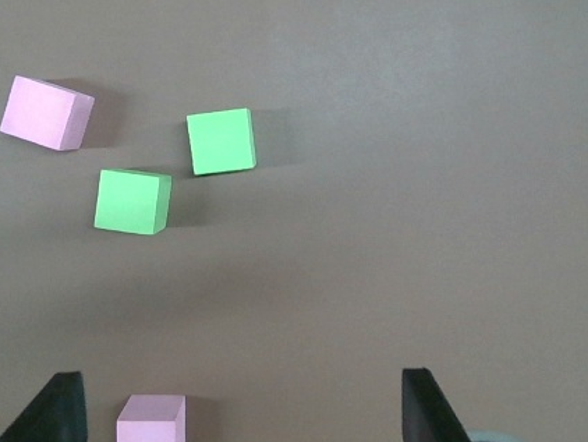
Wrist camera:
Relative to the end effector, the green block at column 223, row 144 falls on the left.
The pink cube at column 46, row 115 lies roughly 44.7 centimeters from the fingertips.
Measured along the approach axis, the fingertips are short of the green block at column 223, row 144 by 37.7 centimeters.
